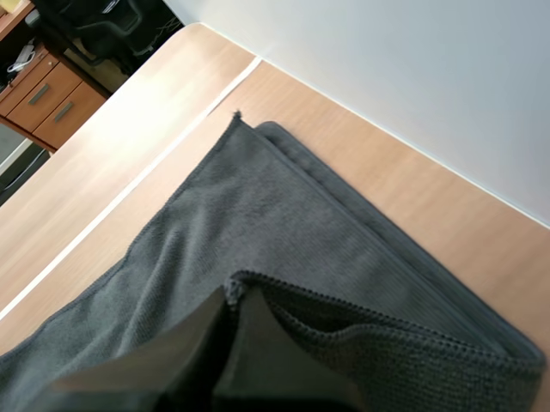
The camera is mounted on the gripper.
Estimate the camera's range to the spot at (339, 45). 7.1 inches
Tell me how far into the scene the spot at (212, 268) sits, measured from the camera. 9.2 inches
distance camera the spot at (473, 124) 5.5 inches
